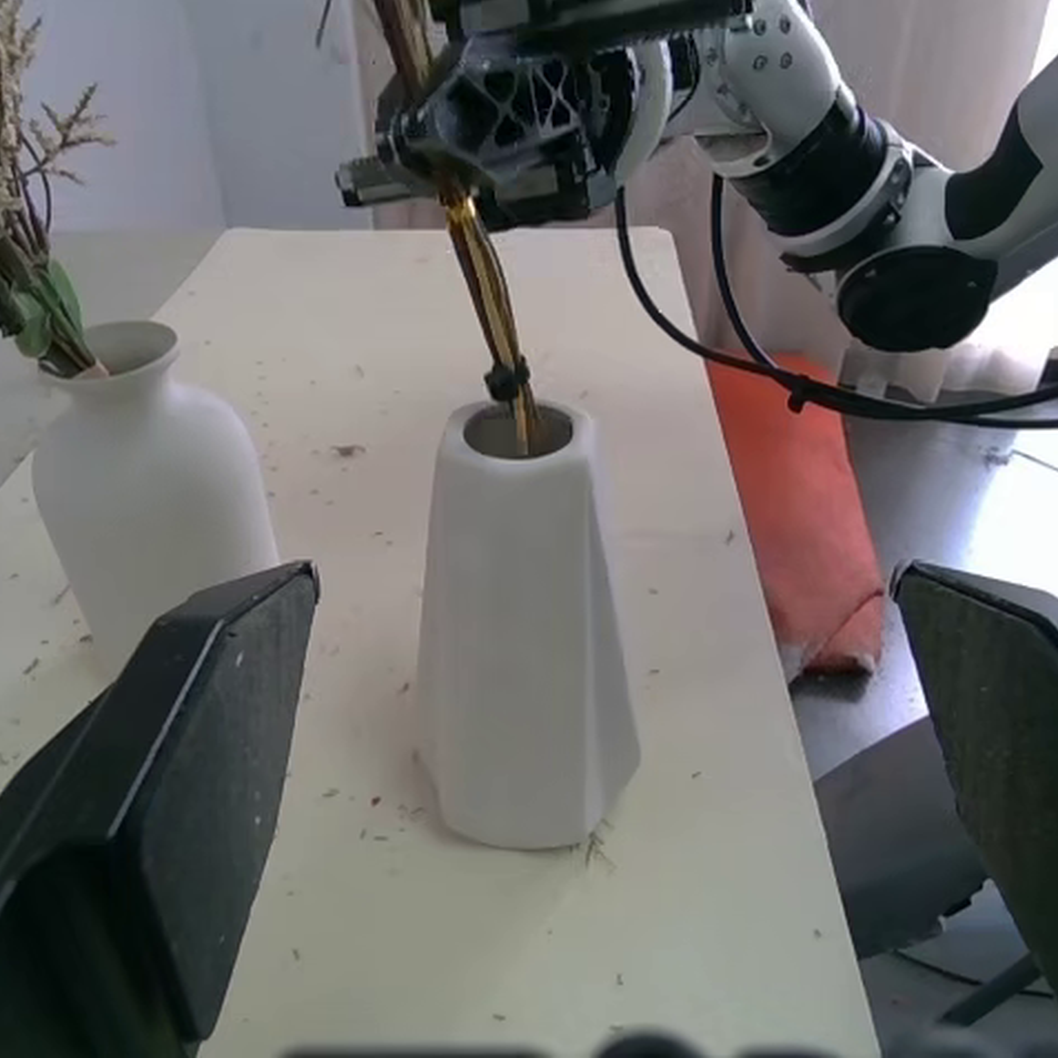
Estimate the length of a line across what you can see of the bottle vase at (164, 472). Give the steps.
True size ≈ 7.2 cm
Edge pixels: (45, 523), (249, 437)
Size in pixels = √((249 − 45)² + (523 − 437)²) = 221 px
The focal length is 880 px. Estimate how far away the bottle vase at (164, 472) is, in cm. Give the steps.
Distance from the camera = focal length × true size ÷ size in pixels = 880 × 7.2 ÷ 221 = 28.7 cm
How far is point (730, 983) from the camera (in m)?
0.254
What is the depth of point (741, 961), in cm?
25.9
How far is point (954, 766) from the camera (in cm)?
9.2
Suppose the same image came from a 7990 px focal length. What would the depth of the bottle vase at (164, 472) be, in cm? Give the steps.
Distance from the camera = focal length × true size ÷ size in pixels = 7990 × 7.2 ÷ 221 = 260.3 cm
